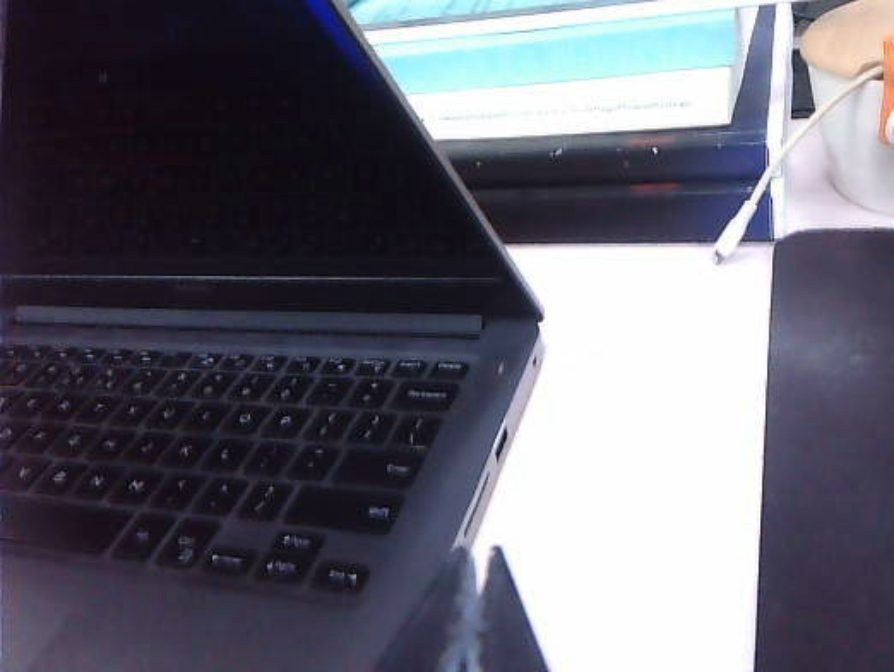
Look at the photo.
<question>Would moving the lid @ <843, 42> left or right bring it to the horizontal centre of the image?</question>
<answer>Left.</answer>
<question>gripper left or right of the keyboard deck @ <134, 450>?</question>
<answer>Right.</answer>
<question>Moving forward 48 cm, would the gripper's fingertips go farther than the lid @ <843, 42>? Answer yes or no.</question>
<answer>Yes.</answer>
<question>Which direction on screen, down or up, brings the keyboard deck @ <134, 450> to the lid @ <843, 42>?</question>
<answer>Up.</answer>
